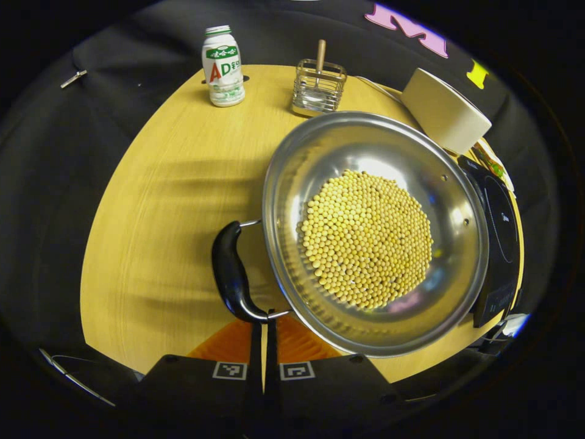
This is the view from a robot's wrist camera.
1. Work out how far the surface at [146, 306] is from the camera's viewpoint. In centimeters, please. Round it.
It's 14 cm away.
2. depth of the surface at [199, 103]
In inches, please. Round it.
About 11 in from the camera.
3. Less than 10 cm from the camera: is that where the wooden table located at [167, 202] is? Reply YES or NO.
NO
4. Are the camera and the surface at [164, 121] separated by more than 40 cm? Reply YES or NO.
NO
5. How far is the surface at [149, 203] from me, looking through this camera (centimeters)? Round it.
The camera is 19 cm from the surface at [149, 203].
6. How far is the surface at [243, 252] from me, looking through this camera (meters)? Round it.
The camera is 0.19 m from the surface at [243, 252].
